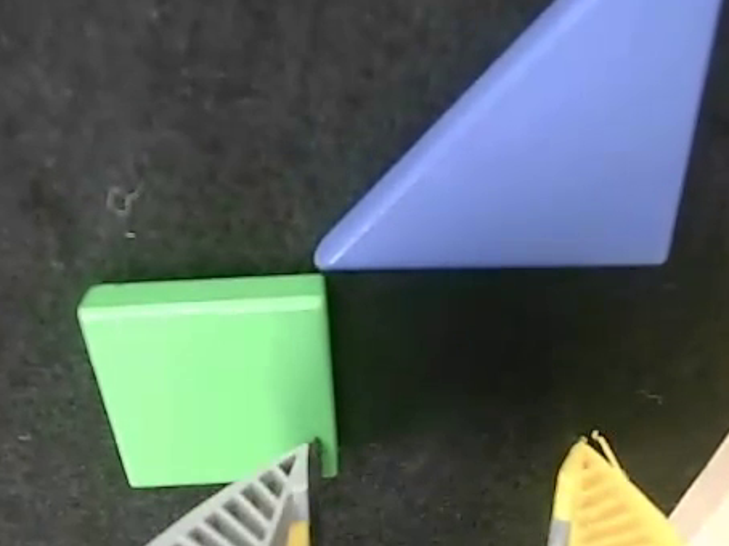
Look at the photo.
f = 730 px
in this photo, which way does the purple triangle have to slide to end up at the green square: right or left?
left
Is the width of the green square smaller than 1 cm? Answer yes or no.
no
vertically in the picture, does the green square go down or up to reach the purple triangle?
up
